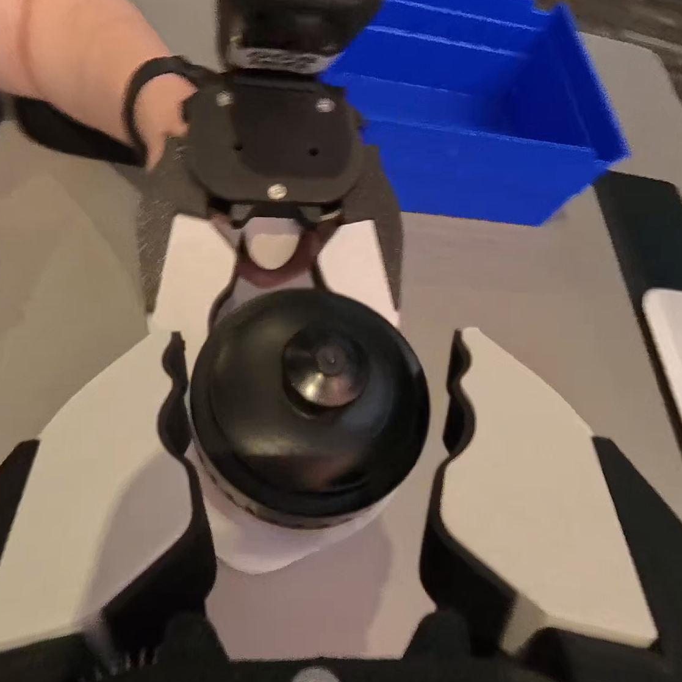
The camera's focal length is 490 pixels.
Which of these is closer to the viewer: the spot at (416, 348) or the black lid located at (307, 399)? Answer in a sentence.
Of the spot at (416, 348) and the black lid located at (307, 399), nearest the camera position is the black lid located at (307, 399).
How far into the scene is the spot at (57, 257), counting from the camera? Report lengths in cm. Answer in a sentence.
The camera is separated from the spot at (57, 257) by 35.9cm.
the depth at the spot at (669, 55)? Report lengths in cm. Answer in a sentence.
From the viewpoint of this photo, the spot at (669, 55) is 244.8cm away.
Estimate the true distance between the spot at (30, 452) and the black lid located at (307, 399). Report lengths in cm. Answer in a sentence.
The real-world distance between the spot at (30, 452) and the black lid located at (307, 399) is approximately 5.7cm.
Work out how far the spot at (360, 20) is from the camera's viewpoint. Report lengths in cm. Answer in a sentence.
Measured from the camera, the spot at (360, 20) is 14.3cm away.
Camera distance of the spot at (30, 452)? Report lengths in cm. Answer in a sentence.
The spot at (30, 452) is at a depth of 8.4cm.
